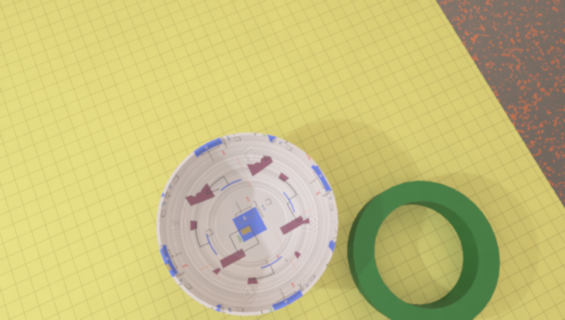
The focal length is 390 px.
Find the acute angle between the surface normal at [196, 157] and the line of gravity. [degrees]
70

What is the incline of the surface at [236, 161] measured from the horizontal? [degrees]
52

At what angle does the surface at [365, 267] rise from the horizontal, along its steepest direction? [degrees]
0

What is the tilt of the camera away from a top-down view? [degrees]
13

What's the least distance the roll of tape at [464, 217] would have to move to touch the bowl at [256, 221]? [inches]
1

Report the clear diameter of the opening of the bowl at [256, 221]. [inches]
5

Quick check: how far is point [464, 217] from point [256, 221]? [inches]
6

